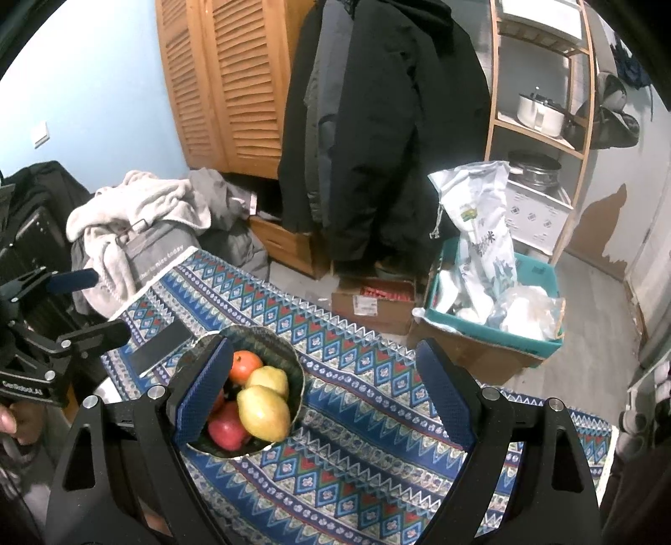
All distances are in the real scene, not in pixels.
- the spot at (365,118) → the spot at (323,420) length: 533 mm.
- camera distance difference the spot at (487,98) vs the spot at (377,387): 135 mm.
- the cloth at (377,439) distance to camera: 308 mm.
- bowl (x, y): (289,360)
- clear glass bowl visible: No.
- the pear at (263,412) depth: 269 mm.
